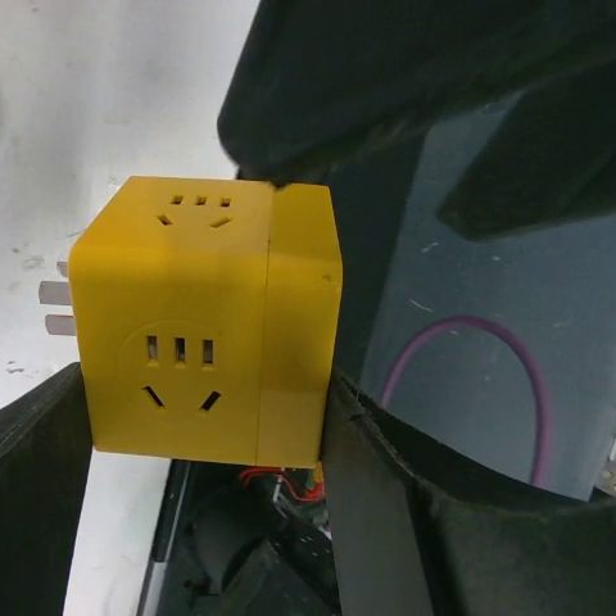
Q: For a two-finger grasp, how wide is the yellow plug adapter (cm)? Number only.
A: 5.7
